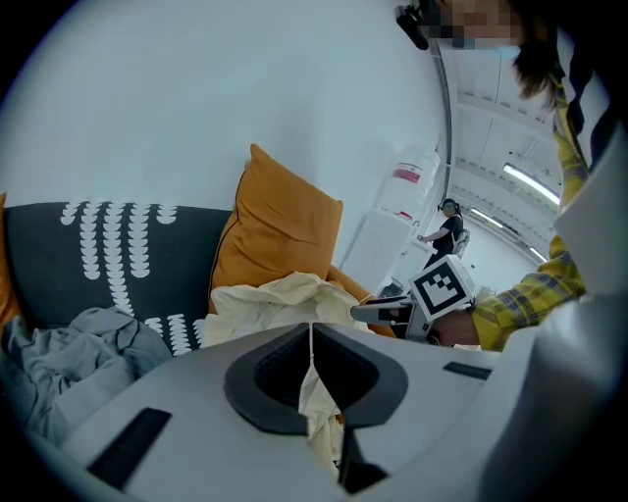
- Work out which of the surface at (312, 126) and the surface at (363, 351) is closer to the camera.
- the surface at (363, 351)
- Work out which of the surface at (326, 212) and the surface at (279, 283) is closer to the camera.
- the surface at (279, 283)
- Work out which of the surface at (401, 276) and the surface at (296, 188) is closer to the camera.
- the surface at (296, 188)
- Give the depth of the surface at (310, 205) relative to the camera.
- 41.4 centimeters
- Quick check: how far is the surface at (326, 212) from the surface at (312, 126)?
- 30.4 centimeters
